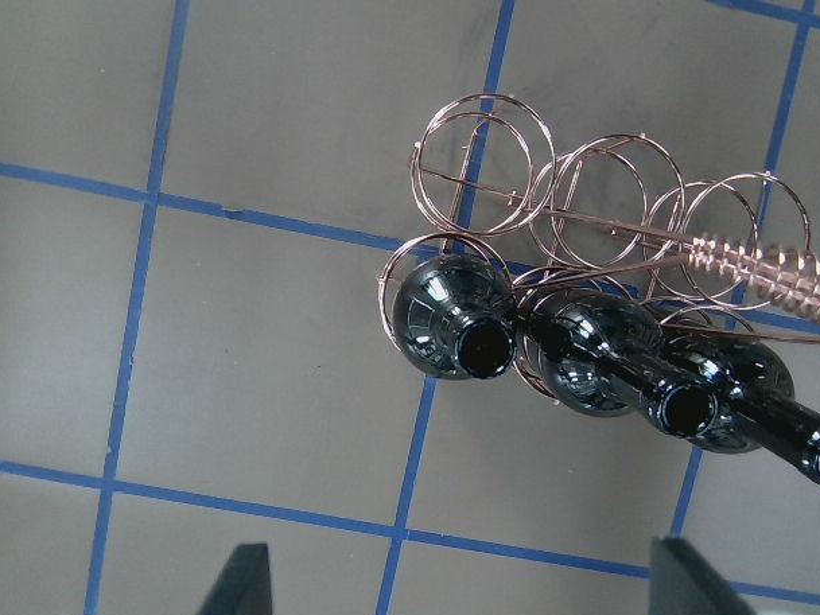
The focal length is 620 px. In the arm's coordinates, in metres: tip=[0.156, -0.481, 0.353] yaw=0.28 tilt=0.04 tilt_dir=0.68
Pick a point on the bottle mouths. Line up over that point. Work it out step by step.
Bottle mouths: pixel (486, 350)
Spot straight below the gripper: (408, 361)
Offset right in the picture ≈ 0.024 m
Offset up in the picture ≈ 0.040 m
Picture right, in the arm's axes = (cos(yaw), sin(yaw)) = (cos(0.28), sin(0.28)) = (0.961, 0.276)
Picture up, in the arm's axes = (-sin(yaw), cos(yaw)) = (-0.276, 0.961)
Move = offset right × picture right + offset up × picture up = 0.024 × (0.961, 0.276) + 0.040 × (-0.276, 0.961) = (0.012, 0.045) m
New position = tip + move = (0.156, -0.481) + (0.012, 0.045) = (0.168, -0.436) m
Length of the move = √(0.012² + 0.045²) = 0.047 m
Lined up to begin with (within 0.02 m)? 0.047 ≥ 0.02, so no
